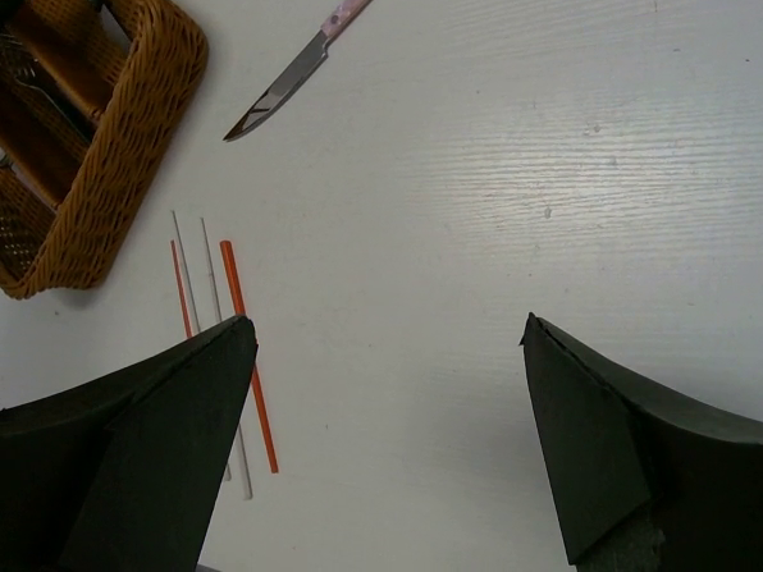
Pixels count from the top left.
- Estimate depth: the orange chopstick located at column 225, row 246. Measure in inches.
= 16.1
- To center the gripper on the knife located at column 309, row 60, go left or right?
= left
- In which lateral direction, left or right, does the orange chopstick located at column 225, row 246 sit relative to the gripper?
= left
